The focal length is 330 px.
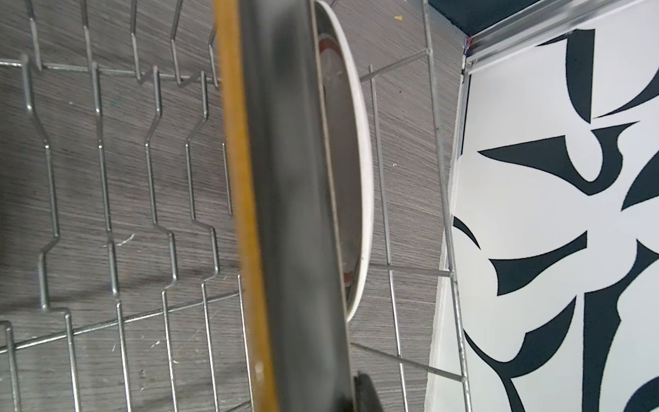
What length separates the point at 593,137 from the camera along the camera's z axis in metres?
0.355

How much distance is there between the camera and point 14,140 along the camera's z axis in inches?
7.98

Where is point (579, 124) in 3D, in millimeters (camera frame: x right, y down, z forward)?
(279, -86, 369)

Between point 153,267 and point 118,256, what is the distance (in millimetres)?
23

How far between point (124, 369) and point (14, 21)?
22.0cm

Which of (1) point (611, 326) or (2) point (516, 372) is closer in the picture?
(1) point (611, 326)

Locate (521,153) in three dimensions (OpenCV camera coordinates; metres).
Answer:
(0.243, -0.062, 0.418)

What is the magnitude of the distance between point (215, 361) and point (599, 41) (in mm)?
496

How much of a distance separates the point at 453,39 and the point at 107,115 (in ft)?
1.333

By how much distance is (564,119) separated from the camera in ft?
1.259

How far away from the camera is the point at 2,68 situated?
0.658 feet

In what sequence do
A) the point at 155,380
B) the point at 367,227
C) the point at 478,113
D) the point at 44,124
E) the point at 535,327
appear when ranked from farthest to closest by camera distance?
the point at 478,113 > the point at 535,327 > the point at 155,380 > the point at 44,124 > the point at 367,227

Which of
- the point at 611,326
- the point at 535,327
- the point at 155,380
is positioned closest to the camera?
the point at 155,380

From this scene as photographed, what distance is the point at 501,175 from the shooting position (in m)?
0.436

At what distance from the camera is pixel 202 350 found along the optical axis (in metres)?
0.256

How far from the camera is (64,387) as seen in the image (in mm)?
212

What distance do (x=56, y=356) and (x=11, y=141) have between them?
0.128 metres

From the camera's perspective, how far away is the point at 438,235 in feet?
1.327

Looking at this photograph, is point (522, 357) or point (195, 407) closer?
point (195, 407)

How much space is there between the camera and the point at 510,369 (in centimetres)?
37.8

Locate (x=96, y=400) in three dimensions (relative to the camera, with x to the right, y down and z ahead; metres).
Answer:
(-0.153, 0.120, 0.220)

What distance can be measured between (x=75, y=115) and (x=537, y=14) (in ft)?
1.632

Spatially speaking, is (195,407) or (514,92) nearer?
(195,407)
